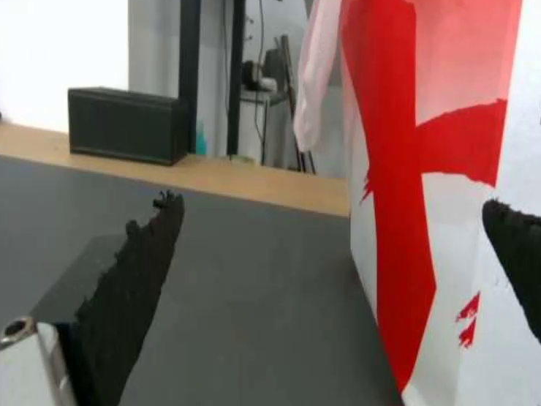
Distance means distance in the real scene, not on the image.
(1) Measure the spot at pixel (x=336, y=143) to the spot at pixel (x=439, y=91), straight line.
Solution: 287.2 cm or so.
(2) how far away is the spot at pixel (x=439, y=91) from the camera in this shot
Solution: I'd estimate 17.7 cm.
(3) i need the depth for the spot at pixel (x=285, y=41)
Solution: 275.5 cm or so.
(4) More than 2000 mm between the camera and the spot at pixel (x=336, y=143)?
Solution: yes
